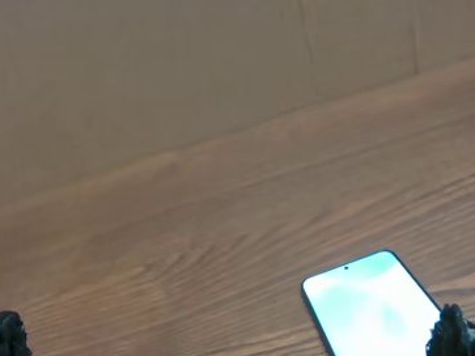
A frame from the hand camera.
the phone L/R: Right.
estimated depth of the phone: 11.1 inches.
